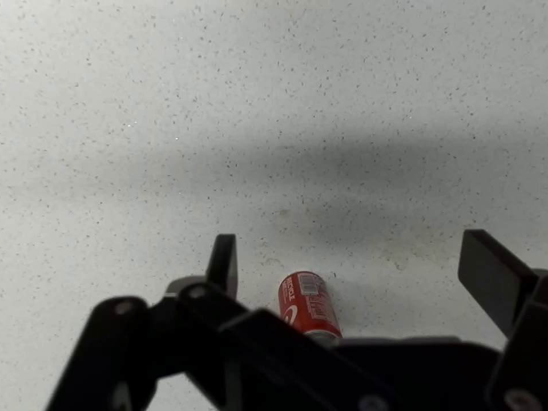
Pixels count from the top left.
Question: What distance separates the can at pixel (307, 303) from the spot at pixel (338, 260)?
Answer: Around 7.8 centimetres

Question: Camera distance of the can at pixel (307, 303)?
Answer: Around 41.8 centimetres

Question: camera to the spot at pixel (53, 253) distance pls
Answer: Around 44.7 centimetres

